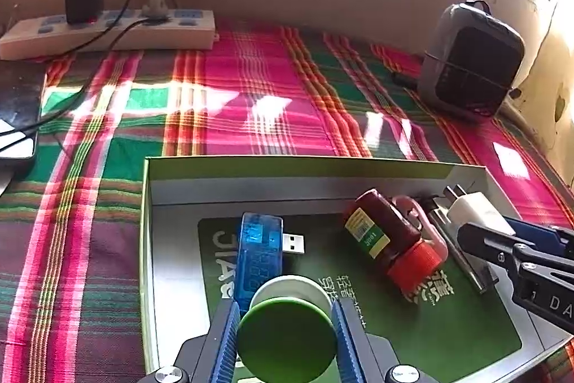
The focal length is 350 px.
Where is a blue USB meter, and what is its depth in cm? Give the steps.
Pixel: (259, 259)
Opposite edges: (237, 261), (282, 266)
Size in pixels = √((282 - 237)² + (266 - 261)²) = 45 px
Physical size ≈ 2.2 cm
Distance from the camera = focal length × physical size / size in pixels = 350 × 2.2 / 45 = 17.1 cm
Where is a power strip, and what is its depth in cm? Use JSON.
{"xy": [191, 29], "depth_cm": 32.0}
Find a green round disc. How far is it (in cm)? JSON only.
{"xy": [284, 338], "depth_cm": 10.5}
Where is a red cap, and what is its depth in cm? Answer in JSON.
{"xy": [419, 261], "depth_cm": 17.0}
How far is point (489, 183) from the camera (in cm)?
23.6
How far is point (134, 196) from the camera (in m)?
0.191
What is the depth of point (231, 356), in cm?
9.9
